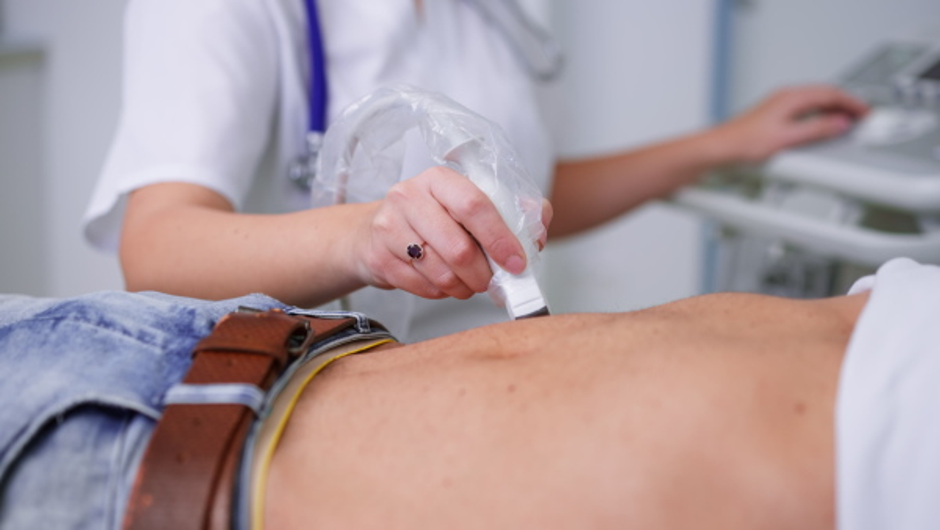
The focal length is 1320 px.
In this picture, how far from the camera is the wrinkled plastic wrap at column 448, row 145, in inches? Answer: Its depth is about 30.3 inches.
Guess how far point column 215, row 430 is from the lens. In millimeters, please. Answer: It's 632 millimeters away.
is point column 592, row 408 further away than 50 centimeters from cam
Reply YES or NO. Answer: YES
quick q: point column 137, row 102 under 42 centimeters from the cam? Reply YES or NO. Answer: NO
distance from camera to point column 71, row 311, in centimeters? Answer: Somewhere near 70.1 centimeters.
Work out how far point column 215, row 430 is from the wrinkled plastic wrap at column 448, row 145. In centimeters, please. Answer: Somewhere around 22.9 centimeters.
